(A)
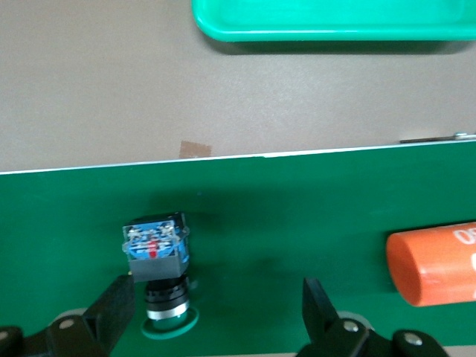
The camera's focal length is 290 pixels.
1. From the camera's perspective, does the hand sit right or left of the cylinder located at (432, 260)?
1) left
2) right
1
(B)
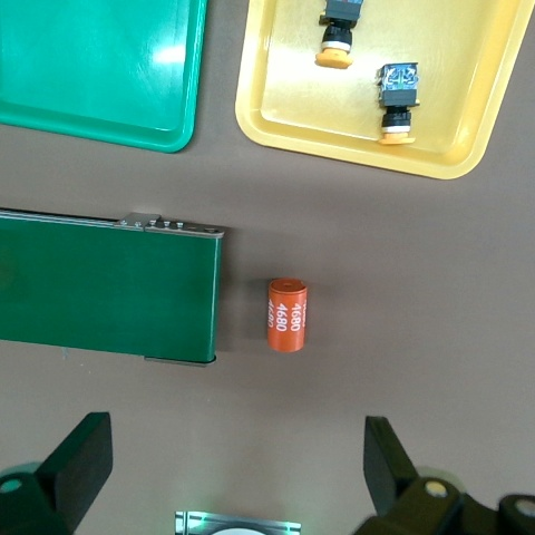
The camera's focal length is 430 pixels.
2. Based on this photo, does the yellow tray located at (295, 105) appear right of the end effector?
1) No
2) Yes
2
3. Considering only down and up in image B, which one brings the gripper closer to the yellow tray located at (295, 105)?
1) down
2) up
2
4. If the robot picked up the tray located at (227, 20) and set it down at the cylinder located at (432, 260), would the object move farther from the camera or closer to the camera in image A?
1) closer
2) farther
1
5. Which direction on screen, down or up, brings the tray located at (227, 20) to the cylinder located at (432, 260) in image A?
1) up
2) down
2
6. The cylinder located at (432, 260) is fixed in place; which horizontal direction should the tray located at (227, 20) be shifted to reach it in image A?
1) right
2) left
1
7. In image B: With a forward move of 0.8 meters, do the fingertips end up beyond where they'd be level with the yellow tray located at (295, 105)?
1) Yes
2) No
1
